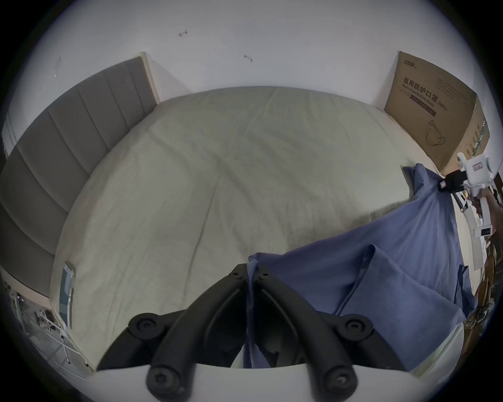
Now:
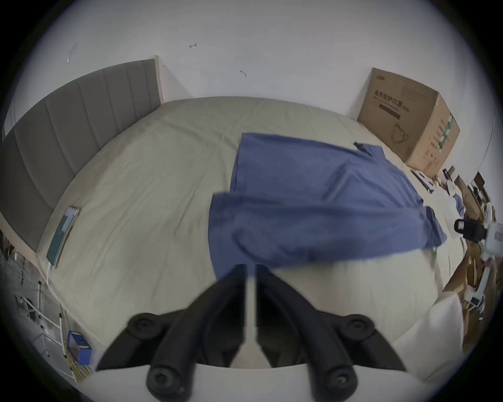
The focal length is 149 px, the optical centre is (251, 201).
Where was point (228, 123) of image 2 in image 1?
[231, 133]
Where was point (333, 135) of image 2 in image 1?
[370, 142]
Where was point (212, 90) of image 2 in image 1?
[213, 82]
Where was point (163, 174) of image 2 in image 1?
[144, 241]
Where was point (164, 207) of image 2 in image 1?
[152, 302]
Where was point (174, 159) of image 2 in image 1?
[156, 212]
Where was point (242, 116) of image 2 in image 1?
[251, 117]
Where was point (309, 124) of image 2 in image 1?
[339, 124]
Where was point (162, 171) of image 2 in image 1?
[143, 236]
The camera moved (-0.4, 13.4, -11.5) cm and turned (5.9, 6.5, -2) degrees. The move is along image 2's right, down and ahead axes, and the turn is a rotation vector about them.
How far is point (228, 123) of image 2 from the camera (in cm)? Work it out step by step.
Match in image 1: (231, 133)
Lens distortion: too large to triangulate
Depth ≈ 46.2 cm
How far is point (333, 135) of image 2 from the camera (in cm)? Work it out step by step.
Match in image 1: (370, 142)
Lens distortion: too large to triangulate
Depth ≈ 49.1 cm
